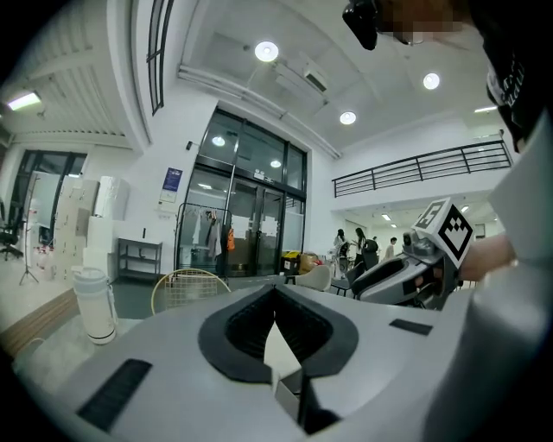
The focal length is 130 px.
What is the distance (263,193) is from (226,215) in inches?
47.70

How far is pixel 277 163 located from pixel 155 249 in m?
3.869

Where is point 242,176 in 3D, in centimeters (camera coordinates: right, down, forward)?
(-78.4, -115.5, 315.6)

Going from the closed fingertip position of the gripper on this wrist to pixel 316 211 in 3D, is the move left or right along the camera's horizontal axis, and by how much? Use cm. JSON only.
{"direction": "right", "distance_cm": 145.4}

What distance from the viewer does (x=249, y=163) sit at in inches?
133.68

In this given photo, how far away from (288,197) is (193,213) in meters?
2.737

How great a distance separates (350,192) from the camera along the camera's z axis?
168.97 inches

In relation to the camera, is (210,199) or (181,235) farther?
(210,199)

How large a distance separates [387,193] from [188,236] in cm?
545.9

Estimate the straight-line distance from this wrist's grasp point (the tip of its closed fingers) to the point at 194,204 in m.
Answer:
2.831

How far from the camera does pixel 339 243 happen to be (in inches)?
141.53

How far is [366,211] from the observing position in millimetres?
4273

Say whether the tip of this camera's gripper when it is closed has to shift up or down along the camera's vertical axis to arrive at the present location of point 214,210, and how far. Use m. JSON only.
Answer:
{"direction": "up", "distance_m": 0.291}

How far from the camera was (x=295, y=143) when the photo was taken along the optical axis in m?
4.244

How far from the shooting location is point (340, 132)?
14.020 feet

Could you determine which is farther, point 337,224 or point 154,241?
point 337,224

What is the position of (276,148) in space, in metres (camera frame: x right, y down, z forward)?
(0.091, -2.426, 3.984)

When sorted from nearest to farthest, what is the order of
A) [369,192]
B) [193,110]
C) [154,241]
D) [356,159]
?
[154,241] < [193,110] < [369,192] < [356,159]

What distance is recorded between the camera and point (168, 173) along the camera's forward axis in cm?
201.3

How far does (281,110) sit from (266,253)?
4181mm

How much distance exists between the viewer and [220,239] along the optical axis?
2.803m

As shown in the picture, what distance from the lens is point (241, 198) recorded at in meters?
3.179

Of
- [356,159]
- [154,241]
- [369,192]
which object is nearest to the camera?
[154,241]

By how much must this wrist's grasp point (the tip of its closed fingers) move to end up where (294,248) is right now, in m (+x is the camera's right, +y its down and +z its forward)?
(0.654, 0.782, 3.954)

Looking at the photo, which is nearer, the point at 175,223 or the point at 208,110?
the point at 175,223

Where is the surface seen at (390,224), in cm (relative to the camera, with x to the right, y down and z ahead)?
(597.5, 10.2, 531.2)

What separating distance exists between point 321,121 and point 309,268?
17.161 feet
